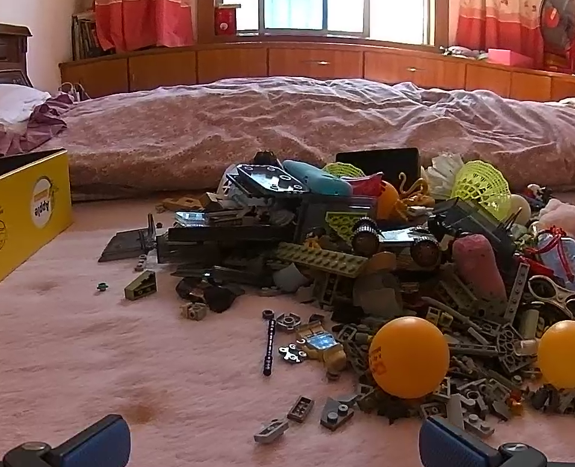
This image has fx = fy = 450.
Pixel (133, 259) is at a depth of 40.4 centimeters.
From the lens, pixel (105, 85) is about 234.7 centimeters away.
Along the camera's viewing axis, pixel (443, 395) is 21.5 centimeters out.
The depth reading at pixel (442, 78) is 248.2 centimeters.
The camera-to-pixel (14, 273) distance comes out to 37.8 centimeters.
